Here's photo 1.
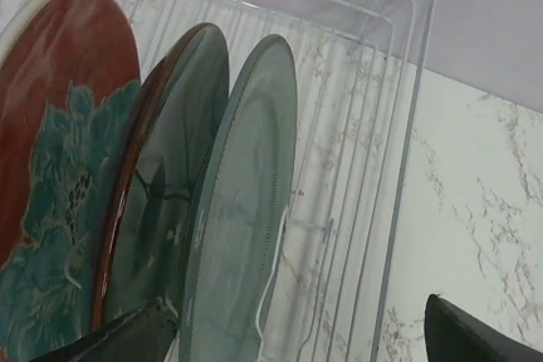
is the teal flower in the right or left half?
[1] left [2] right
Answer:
[1] left
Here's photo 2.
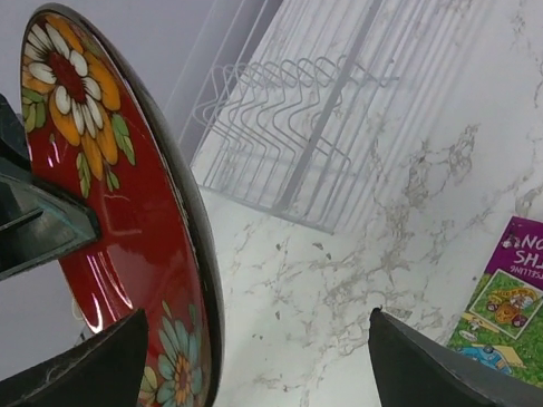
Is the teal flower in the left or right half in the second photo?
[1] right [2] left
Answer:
[2] left
